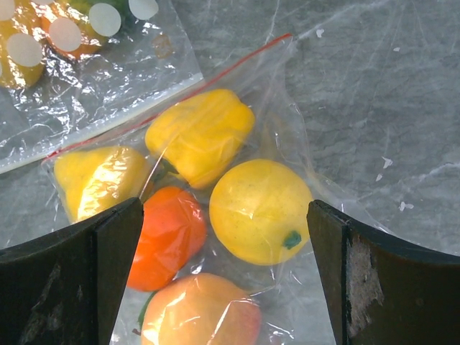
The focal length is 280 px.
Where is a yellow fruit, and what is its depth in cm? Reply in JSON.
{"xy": [259, 201], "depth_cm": 18.8}
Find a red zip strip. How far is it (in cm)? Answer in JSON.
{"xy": [284, 36], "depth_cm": 29.2}
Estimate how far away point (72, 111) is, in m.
0.304
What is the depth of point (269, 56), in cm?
29.0
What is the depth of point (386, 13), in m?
0.283
